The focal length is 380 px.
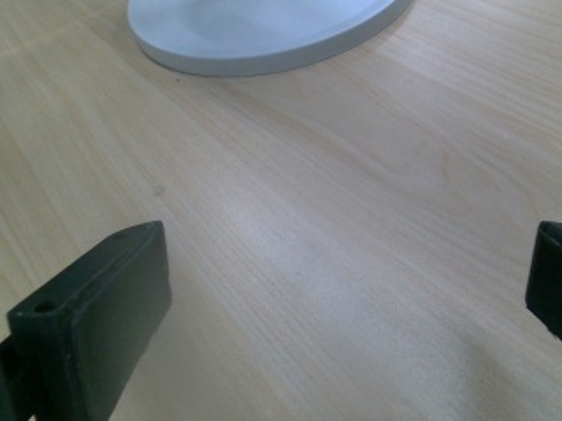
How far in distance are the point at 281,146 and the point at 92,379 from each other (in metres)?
0.137

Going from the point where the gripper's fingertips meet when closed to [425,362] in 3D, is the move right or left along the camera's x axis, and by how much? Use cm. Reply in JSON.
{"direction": "right", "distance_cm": 2.8}

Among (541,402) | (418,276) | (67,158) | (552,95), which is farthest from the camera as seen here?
(67,158)

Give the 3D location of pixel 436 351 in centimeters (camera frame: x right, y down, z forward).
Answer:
(5.0, 4.6, 11.9)

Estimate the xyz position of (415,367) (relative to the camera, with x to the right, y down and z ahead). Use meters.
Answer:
(0.043, 0.050, 0.118)

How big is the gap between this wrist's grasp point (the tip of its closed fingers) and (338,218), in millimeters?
44

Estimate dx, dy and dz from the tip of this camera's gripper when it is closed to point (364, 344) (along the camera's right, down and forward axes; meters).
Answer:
(0.010, 0.036, 0.014)

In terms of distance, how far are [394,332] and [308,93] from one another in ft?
0.428

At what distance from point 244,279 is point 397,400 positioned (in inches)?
2.68

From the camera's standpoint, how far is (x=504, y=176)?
0.489 feet

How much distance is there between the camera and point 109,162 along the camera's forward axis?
0.203 metres

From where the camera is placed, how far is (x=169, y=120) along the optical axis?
0.697 feet

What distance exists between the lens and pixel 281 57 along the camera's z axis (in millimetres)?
211

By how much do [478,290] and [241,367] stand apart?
0.085m

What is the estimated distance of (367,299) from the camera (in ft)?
0.438

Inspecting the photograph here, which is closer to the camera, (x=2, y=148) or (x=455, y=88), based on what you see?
(x=455, y=88)

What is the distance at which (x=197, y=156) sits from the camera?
7.54 inches

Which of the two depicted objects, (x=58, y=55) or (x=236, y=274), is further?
(x=58, y=55)

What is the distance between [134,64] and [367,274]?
20.6cm

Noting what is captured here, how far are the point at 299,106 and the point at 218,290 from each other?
0.340 feet

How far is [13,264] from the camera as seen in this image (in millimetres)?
178

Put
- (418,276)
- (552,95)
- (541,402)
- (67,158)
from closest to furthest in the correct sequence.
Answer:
(541,402) < (418,276) < (552,95) < (67,158)

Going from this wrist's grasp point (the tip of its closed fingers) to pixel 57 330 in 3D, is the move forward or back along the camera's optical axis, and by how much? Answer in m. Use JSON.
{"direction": "back", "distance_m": 0.054}

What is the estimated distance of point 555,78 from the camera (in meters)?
0.173

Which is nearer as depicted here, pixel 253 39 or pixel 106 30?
pixel 253 39

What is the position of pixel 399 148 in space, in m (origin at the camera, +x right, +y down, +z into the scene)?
(0.054, -0.028, 0.169)

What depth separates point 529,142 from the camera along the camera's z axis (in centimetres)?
15.5
